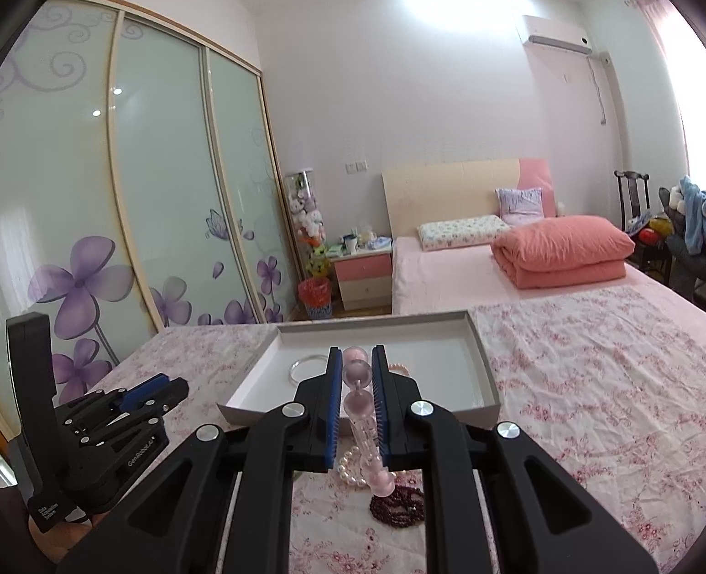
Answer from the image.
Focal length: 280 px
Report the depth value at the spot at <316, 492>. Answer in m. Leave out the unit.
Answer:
0.211
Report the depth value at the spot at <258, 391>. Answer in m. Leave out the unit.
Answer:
0.371
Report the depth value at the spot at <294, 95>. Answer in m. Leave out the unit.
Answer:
2.020
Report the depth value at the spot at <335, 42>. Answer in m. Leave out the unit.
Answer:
1.776
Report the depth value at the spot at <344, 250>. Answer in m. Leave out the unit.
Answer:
2.229
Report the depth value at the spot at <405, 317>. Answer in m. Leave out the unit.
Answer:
0.437
